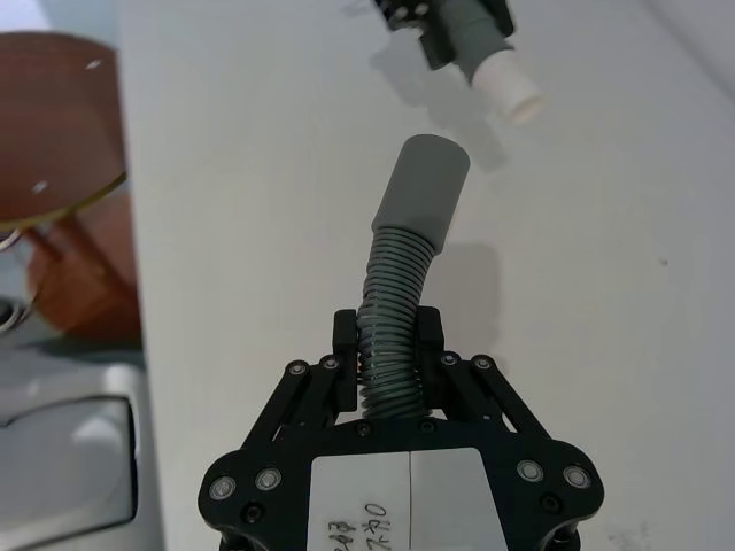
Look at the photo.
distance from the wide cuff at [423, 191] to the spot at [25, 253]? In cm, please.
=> Approx. 90.3 centimetres
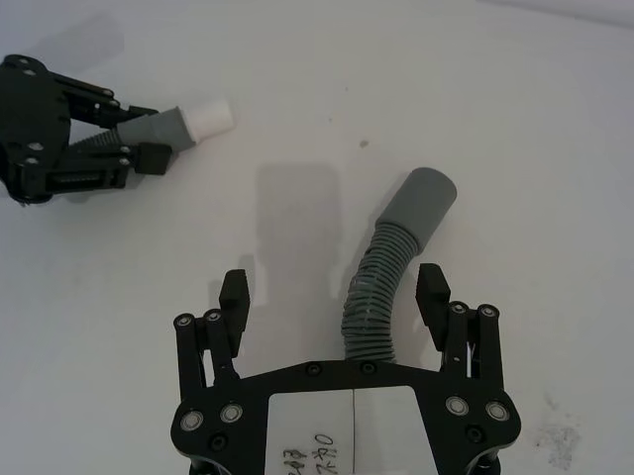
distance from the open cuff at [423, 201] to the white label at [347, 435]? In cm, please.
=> Approx. 11.8 centimetres
